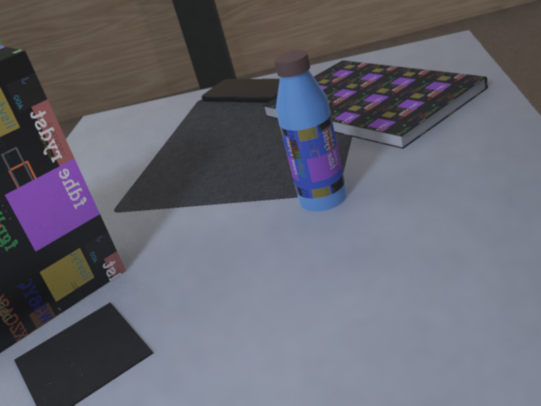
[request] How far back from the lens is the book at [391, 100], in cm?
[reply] 72.1 centimetres.
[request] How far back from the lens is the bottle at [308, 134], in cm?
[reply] 53.9 centimetres.
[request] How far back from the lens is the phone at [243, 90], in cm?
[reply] 89.7 centimetres.
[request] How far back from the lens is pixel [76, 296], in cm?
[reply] 54.6 centimetres.
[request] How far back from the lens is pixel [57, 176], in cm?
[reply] 50.5 centimetres.
